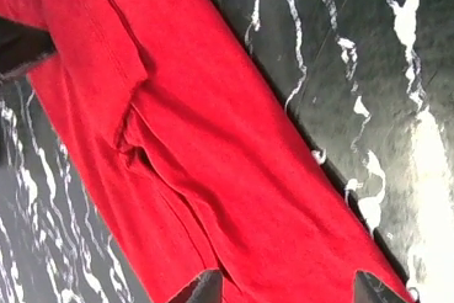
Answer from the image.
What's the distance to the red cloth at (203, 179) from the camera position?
Around 355 millimetres.

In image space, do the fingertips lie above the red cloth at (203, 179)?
No.

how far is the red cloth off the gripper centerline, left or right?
Left 62 millimetres.

